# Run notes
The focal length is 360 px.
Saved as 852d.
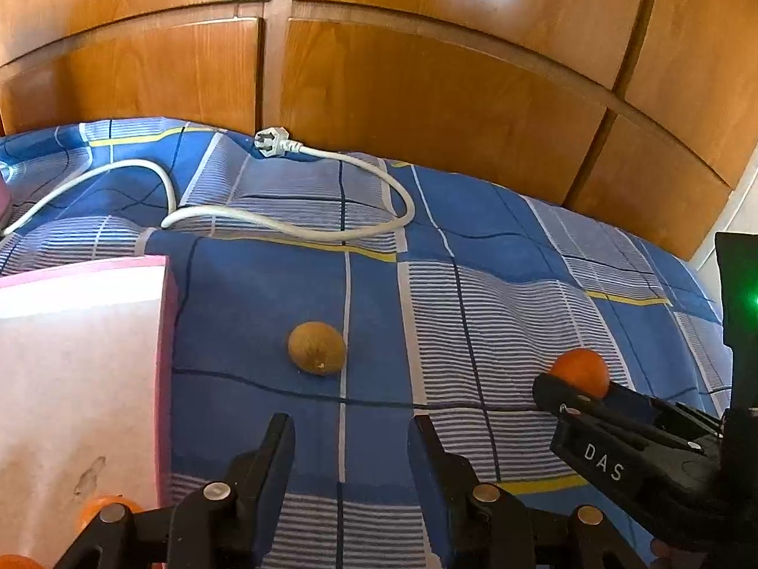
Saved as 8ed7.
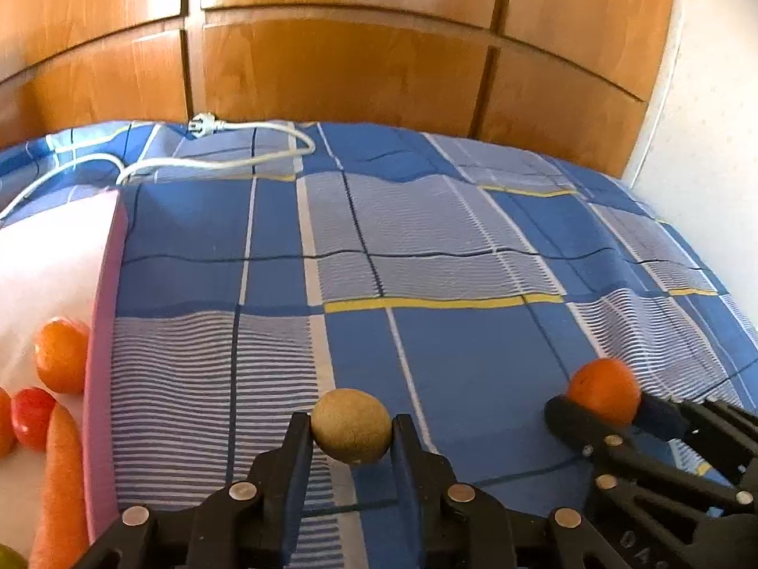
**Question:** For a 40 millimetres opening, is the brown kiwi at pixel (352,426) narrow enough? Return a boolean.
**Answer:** true

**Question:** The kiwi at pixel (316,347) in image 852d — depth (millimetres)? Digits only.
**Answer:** 171

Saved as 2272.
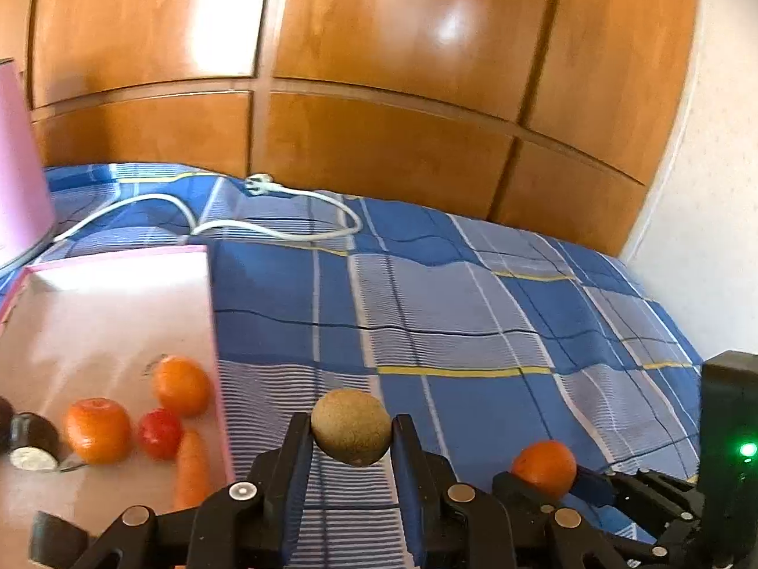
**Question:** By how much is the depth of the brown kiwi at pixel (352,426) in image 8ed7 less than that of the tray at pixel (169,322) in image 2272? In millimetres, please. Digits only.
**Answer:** 141

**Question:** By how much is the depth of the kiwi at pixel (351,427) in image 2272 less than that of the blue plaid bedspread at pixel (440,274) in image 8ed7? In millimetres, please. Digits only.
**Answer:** 109

